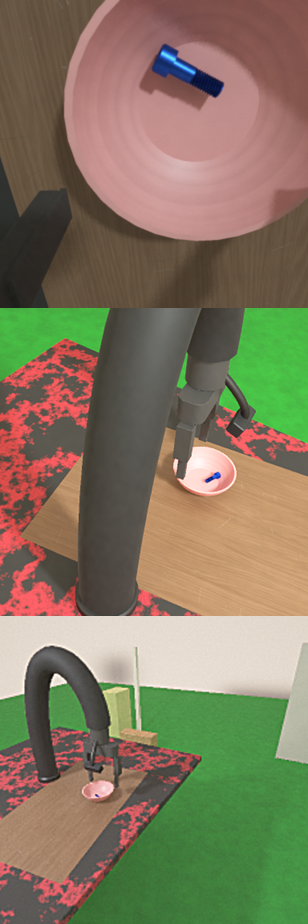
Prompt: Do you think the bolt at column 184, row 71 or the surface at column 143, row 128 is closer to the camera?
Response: The bolt at column 184, row 71 is nearer the lens.

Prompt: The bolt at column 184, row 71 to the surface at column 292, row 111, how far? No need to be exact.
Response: roughly 53 mm

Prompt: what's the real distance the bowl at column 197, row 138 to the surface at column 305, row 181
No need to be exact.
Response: It comes to 52 mm.

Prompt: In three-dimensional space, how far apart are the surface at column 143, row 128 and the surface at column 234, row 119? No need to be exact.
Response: Roughly 45 mm.

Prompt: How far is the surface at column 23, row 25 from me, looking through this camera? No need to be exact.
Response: Depth: 119 mm.

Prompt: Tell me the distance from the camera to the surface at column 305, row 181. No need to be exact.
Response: 116 mm.

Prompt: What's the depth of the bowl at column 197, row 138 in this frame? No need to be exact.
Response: 136 mm or so.

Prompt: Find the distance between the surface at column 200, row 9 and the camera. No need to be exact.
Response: Maybe 106 mm.

